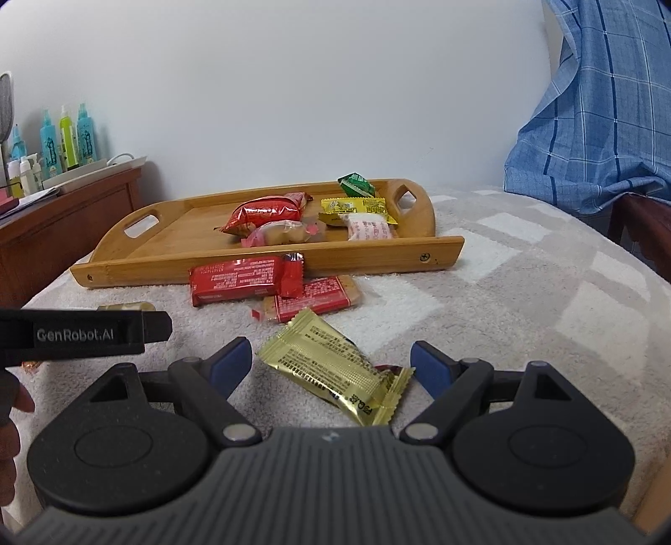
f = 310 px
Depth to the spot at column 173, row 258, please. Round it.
It's roughly 23 centimeters from the lens.

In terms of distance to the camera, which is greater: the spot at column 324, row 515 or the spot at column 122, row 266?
The farther one is the spot at column 122, row 266.

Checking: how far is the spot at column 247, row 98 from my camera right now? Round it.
61 centimeters or so.

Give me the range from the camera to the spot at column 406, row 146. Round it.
That's 65 centimeters.

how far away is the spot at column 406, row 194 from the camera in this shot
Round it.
About 41 centimeters from the camera.

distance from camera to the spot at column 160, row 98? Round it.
Estimated at 61 centimeters.

